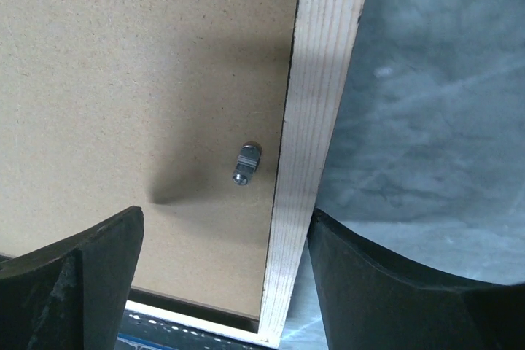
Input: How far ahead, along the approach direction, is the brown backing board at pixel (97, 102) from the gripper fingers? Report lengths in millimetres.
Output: 29 mm.
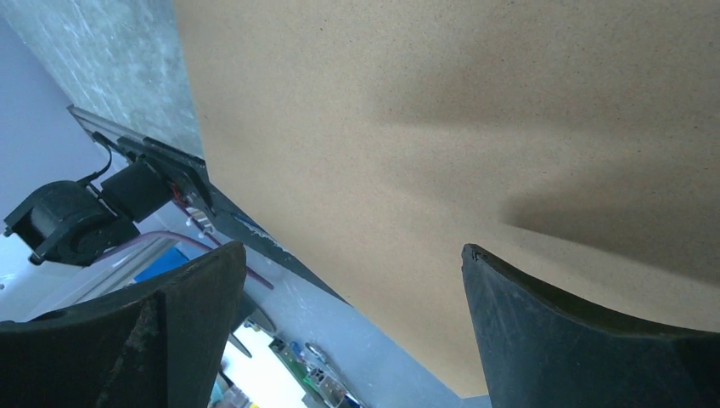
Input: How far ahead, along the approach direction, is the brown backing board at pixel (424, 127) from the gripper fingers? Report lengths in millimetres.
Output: 41 mm.
